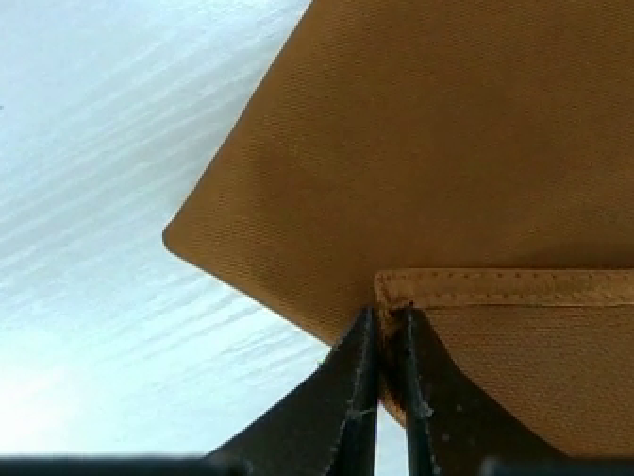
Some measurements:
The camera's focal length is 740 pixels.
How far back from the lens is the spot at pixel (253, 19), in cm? Roughly 15.4 centimeters.
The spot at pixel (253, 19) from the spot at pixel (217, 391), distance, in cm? ~9.1 centimeters
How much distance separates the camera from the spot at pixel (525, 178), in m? Approximately 0.162 meters.
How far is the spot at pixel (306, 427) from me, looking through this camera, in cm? Depth: 8.7 centimeters.
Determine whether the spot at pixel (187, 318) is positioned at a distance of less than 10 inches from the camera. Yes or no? Yes.
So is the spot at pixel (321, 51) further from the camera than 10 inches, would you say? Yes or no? No.
